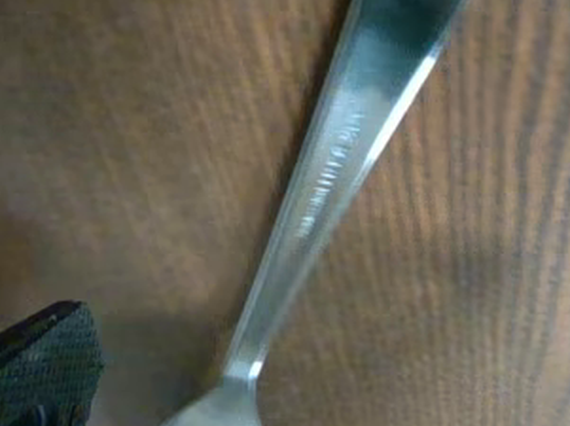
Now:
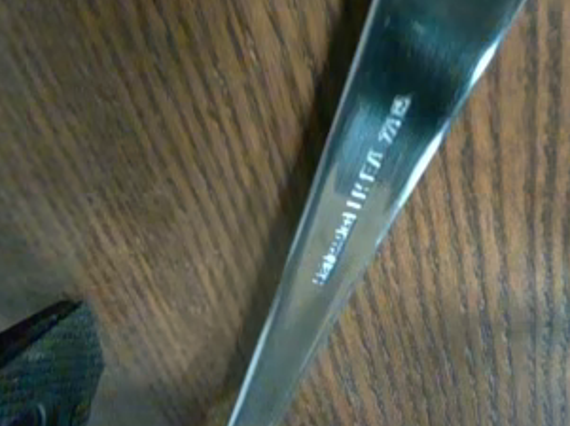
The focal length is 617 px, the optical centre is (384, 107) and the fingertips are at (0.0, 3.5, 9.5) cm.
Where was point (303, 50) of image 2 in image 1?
[295, 78]
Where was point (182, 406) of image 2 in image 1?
[201, 331]
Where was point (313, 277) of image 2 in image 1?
[297, 232]
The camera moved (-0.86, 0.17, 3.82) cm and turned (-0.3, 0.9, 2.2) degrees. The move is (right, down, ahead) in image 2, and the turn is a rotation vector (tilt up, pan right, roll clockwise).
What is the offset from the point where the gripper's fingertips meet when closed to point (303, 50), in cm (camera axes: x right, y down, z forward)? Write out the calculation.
Same point in image 1: (295, 78)
Lens distortion: small
Without the rotation = (295, 78) rotated by (0.3, -0.9, -2.2) degrees = (284, 78)
Shift in y = 78 - 50 = 28 px
Pixels from centre = 78 - 107 = -29 px
Depth = (focal length * move down - pixels from centre * move ahead) / shift = (617 * 0.17 - (-29) * 3.82) / 28 = (104.89 - (-110.78)) / 28 = 215.67 / 28 = 7.7 cm
Right of the camera = (x - centre x) * depth / focal length = (303 - 384) * 7.7 / 617 = -1.0 cm
Down from the camera = (y - centre y) * depth / focal length = (50 - 107) * 7.7 / 617 = -0.7 cm
From the fingertips = (right, down, depth) - fingertips = (-1.0, -0.7, 7.7) - (0.0, 3.5, 9.5) = (-1.0, -4.2, -1.8) cm
Between the fingers? no
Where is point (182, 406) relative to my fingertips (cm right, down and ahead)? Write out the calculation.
Same point in image 1: (201, 331)
Lens distortion: small
Without the rotation = (201, 331) rotated by (0.3, -0.9, -2.2) degrees = (199, 335)
Shift in y = 335 - 406 = -71 px
Pixels from centre = 335 - 107 = 228 px
Depth = (focal length * move down - pixels from centre * move ahead) / shift = (617 * 0.17 - 228 * 3.82) / (-71) = (104.89 - 870.96) / (-71) = -766.07 / (-71) = 10.8 cm
Right of the camera = (x - centre x) * depth / focal length = (182 - 384) * 10.8 / 617 = -3.5 cm
Down from the camera = (y - centre y) * depth / focal length = (406 - 107) * 10.8 / 617 = 5.2 cm
From the fingertips = (right, down, depth) - fingertips = (-3.5, 5.2, 10.8) - (0.0, 3.5, 9.5) = (-3.5, 1.7, 1.3) cm
Between the fingers? no
